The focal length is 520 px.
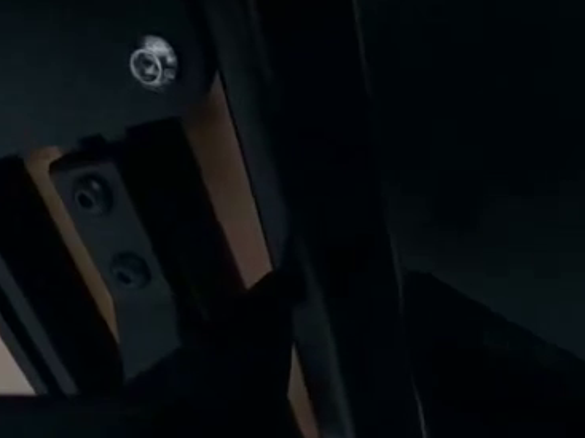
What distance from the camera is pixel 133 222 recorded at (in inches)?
4.34

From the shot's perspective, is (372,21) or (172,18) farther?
(372,21)

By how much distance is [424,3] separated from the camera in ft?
0.346

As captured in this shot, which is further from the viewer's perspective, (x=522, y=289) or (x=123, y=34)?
(x=522, y=289)

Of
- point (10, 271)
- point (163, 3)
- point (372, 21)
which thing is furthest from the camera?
point (10, 271)

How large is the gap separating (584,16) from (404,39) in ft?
0.116

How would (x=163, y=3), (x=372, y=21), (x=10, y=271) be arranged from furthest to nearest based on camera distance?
(x=10, y=271) → (x=372, y=21) → (x=163, y=3)

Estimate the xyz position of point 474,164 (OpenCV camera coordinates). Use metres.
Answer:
(0.042, -0.013, 0.119)

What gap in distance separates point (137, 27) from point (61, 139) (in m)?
0.030

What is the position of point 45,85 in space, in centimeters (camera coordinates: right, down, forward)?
(-4.6, -2.5, 9.8)

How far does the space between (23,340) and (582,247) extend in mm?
153

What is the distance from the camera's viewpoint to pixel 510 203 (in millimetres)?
121

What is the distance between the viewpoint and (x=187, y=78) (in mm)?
91

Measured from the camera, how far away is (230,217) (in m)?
0.127

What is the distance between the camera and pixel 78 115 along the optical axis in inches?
3.92

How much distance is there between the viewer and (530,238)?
12.3 centimetres

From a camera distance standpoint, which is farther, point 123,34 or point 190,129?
point 190,129

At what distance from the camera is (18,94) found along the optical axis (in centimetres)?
10.0

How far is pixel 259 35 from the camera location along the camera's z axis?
0.089m

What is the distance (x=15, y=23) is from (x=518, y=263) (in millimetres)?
119

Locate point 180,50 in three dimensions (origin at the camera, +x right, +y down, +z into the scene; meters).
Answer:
(-0.019, -0.029, 0.089)

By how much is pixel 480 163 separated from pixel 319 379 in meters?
0.062
